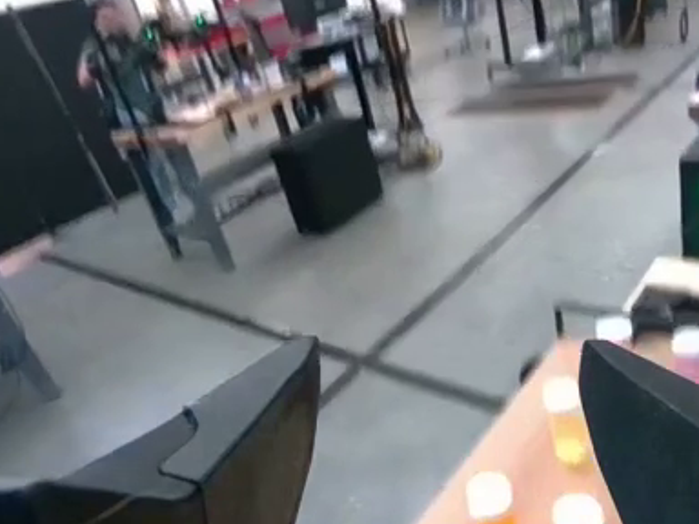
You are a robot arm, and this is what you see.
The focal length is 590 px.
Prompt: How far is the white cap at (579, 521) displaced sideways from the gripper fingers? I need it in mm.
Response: right 82

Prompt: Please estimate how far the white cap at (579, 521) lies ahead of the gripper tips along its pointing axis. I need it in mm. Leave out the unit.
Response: 155

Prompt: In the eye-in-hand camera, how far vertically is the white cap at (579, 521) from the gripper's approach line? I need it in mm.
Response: down 183

